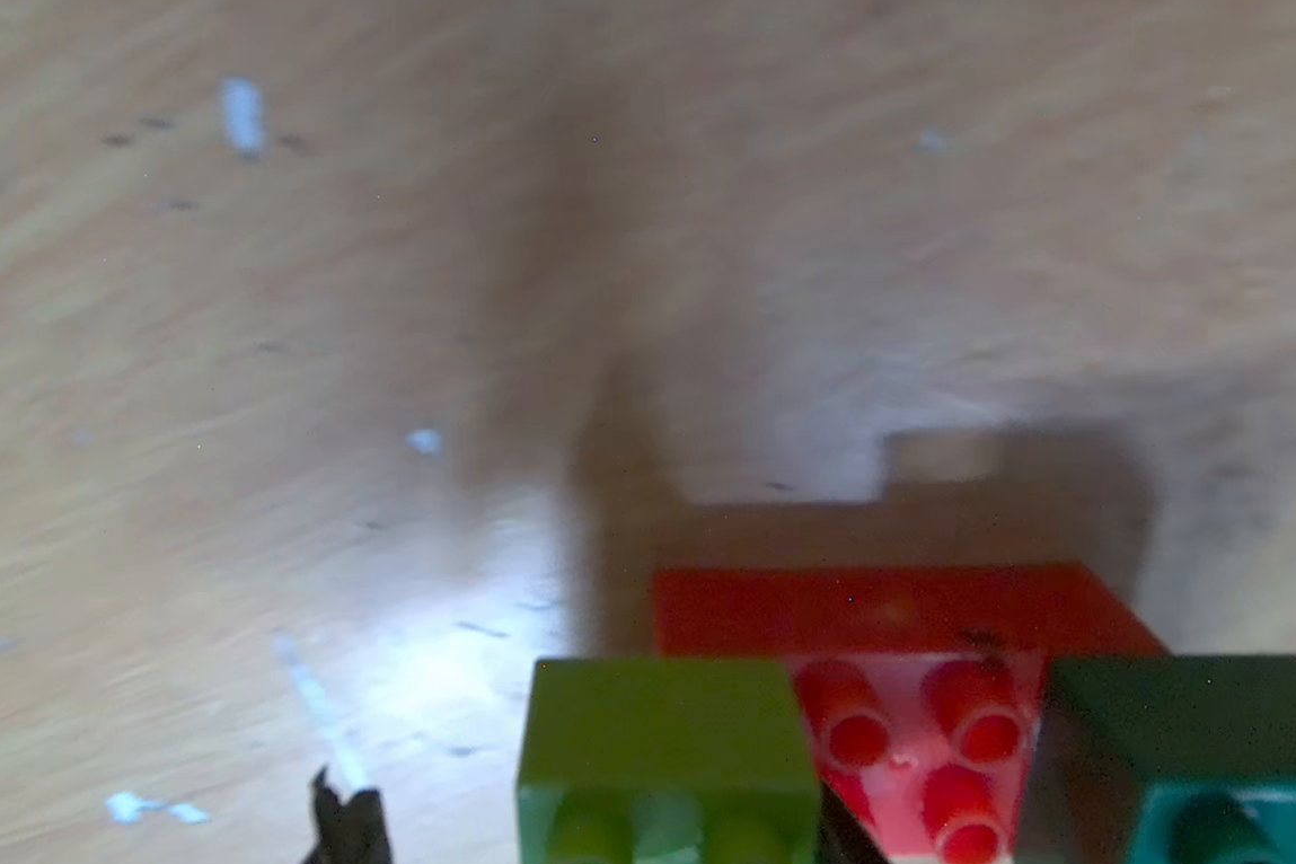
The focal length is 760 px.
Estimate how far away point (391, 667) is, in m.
0.12
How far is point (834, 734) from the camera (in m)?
0.10
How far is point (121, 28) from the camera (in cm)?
9.2
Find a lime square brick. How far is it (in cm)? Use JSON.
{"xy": [667, 793], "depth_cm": 7.6}
